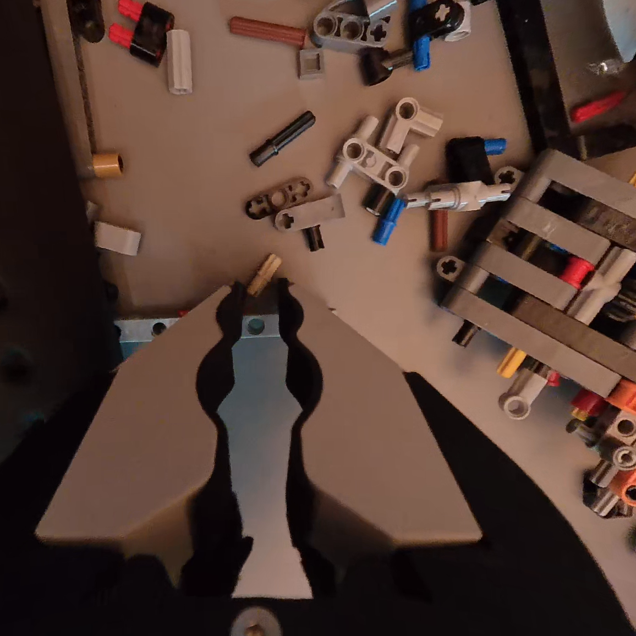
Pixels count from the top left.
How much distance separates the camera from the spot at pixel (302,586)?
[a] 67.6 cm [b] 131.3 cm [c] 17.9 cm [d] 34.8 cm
c
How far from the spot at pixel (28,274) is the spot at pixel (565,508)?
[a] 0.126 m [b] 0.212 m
b
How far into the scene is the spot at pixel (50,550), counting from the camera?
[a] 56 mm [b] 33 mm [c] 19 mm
a
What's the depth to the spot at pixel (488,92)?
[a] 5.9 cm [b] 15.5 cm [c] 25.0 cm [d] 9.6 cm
b
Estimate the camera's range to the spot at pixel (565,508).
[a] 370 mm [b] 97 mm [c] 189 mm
c
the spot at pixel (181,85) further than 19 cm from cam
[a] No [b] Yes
a
